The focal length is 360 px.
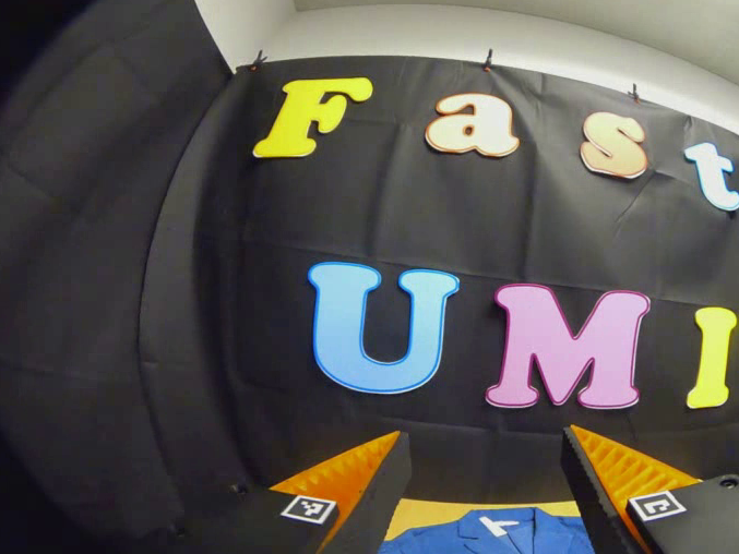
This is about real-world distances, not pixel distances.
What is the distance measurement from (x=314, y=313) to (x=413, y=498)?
55.6cm

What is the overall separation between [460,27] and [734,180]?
4.096 feet

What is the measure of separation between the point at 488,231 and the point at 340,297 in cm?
37.2

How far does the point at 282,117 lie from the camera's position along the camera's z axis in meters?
0.870

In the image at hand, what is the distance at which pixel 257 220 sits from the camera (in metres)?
0.839

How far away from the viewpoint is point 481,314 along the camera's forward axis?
0.714 m

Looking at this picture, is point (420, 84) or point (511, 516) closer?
point (511, 516)

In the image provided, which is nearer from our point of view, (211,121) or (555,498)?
(555,498)

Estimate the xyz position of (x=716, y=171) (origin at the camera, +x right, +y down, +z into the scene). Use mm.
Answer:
(984, -385, 600)

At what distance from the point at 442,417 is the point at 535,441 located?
228 millimetres

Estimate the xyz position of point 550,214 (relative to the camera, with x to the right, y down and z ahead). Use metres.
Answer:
(0.402, -0.167, 0.700)

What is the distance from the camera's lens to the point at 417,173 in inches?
31.21

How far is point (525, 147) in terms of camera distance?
2.448 ft

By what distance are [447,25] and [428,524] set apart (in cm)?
187.7

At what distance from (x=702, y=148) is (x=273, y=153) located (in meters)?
1.253

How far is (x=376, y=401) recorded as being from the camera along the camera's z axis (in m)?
0.735

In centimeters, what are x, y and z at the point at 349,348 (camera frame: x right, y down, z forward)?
(-4.8, 17.6, 75.7)

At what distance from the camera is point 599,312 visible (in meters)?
0.632

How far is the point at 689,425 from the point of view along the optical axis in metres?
0.520

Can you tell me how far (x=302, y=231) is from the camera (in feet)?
2.683
